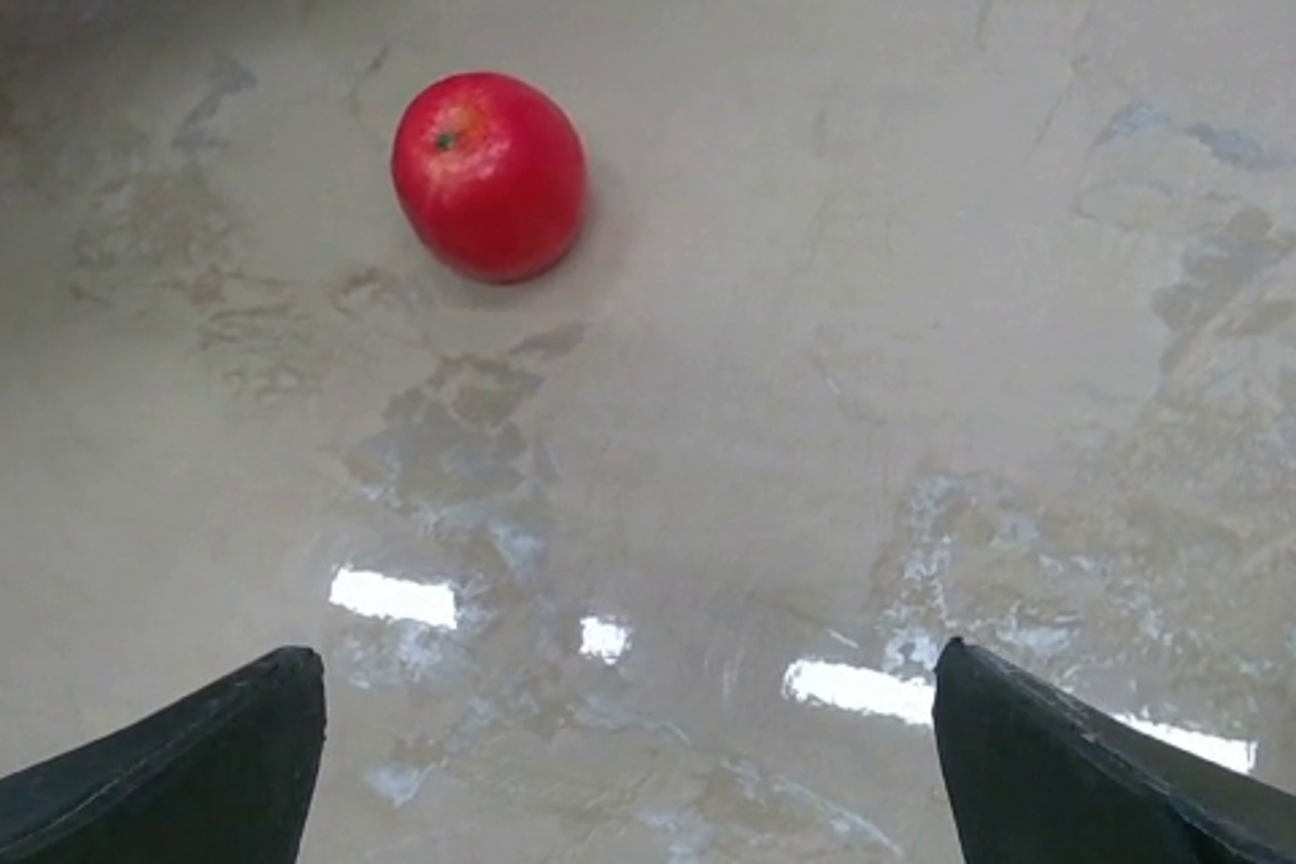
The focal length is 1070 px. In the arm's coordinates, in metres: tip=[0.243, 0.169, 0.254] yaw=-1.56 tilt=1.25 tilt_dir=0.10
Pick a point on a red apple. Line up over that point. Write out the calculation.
Red apple: pixel (490, 171)
Going straight down, the gripper lands at: (797, 829)
Offset right in the image ≈ -0.095 m
Offset up in the image ≈ 0.233 m
Image right, in the arm's axes = (cos(yaw), sin(yaw)) = (cos(-1.56), sin(-1.56)) = (0.011, -1.000)
Image up, in the arm's axes = (-sin(yaw), cos(yaw)) = (1.000, 0.011)
Move = offset right · image right + offset up · image up = -0.095 · (0.011, -1.000) + 0.233 · (1.000, 0.011) = (0.232, 0.098) m
New position = tip + move = (0.243, 0.169) + (0.232, 0.098) = (0.475, 0.267) m
Distance to move = √(0.232² + 0.098²) = 0.252 m
Lined up to begin with (within 0.02 m)? 0.252 ≥ 0.02, so no
